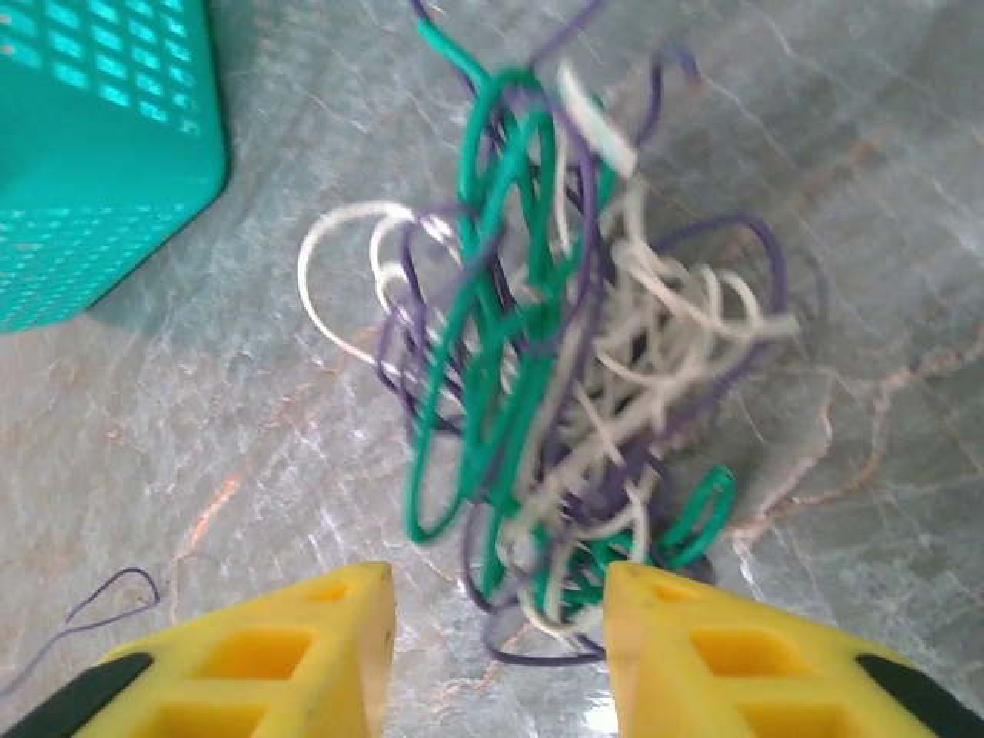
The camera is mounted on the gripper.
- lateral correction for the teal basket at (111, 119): Left
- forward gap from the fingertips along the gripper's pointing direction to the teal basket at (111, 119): 0.144 meters
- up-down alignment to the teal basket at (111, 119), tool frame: 0.059 meters up
